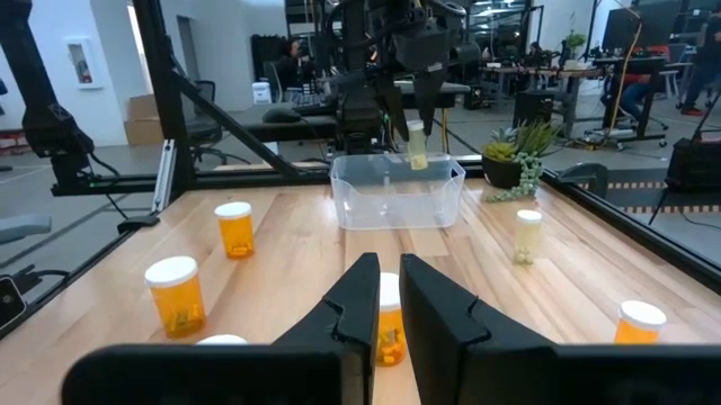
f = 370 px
For the TCP to aim directly at the round white cap @ (174, 270), the required in-plane correction is 17.9 cm to the left and 11.7 cm down.
Projected onto the approach axis, the distance from the fingertips to the round white cap @ (174, 270) comes to 19.6 cm.
